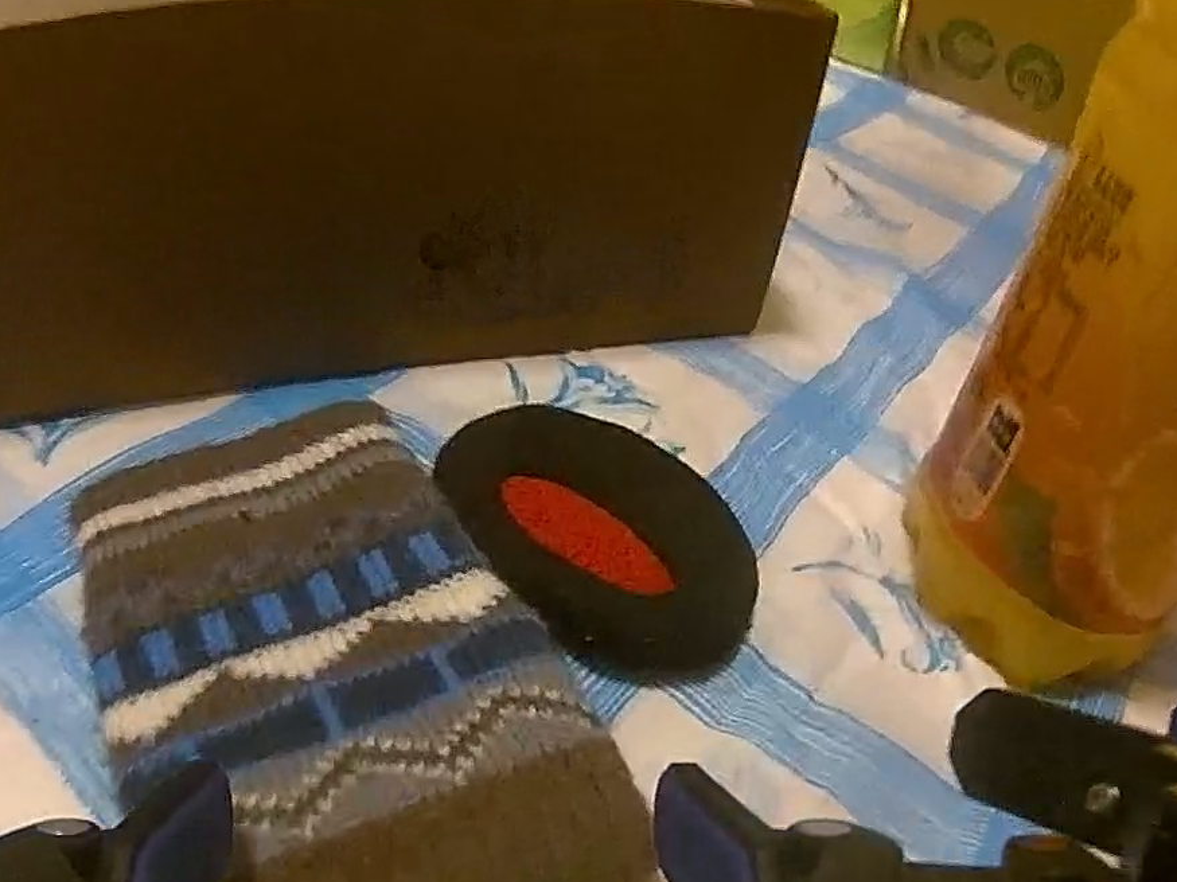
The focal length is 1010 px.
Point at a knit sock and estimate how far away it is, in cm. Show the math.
Pixel: (296, 616)
Endpoints: (116, 776), (547, 640)
Size in pixels = √((547 - 116)² + (776 - 640)²) = 452 px
Real size ≈ 9.0 cm
Distance from the camera = focal length × real size / size in pixels = 1010 × 9.0 / 452 = 20.1 cm
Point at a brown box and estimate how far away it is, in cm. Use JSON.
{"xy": [94, 143], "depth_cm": 22.1}
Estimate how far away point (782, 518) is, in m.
0.265
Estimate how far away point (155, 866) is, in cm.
10.6
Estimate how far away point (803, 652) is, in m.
0.233
